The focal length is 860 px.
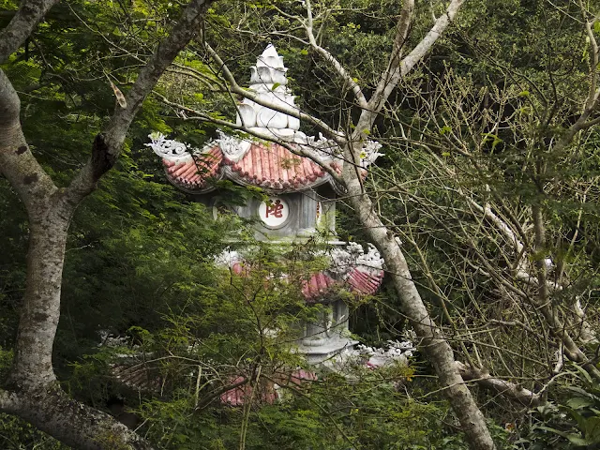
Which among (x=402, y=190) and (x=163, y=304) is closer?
(x=402, y=190)

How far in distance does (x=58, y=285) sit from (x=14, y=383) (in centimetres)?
38

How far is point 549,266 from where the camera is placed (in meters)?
4.54

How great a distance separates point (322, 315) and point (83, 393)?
356cm

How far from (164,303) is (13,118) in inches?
88.8

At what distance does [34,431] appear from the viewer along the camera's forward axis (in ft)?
16.1

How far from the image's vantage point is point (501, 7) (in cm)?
1111

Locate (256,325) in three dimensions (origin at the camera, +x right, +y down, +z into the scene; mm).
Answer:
(-222, 513, 4363)

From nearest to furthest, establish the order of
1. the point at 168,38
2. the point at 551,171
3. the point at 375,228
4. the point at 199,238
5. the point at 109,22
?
the point at 551,171, the point at 168,38, the point at 375,228, the point at 109,22, the point at 199,238

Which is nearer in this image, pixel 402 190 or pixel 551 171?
pixel 551 171

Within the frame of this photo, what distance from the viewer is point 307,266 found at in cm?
479

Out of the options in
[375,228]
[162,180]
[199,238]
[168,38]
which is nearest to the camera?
[168,38]

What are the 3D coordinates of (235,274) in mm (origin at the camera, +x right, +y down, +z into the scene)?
(-373, 286, 4977)

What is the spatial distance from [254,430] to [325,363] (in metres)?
3.65

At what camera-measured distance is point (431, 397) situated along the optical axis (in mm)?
5934

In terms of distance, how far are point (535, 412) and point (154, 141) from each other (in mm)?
5006

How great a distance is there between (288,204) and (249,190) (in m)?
2.22

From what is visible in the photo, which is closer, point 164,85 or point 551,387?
point 551,387

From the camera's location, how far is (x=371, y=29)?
12.7 m

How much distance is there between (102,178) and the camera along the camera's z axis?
5.27 metres

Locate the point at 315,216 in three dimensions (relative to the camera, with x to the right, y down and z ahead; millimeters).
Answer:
(155, -89, 8562)

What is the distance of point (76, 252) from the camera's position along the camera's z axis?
5.16 m

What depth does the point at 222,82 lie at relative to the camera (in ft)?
13.4
